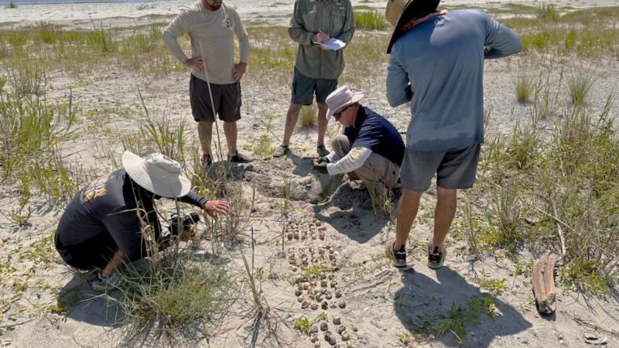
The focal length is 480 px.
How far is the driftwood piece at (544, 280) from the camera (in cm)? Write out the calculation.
Edges: (546, 253), (543, 315)
Real size ≈ 36.7 cm
Size in the image = sqrt((546 - 543)^2 + (315 - 253)^2) = 62 px
Distance from the camera = focal length * real size / size in the image = 480 * 36.7 / 62 = 284.1 cm
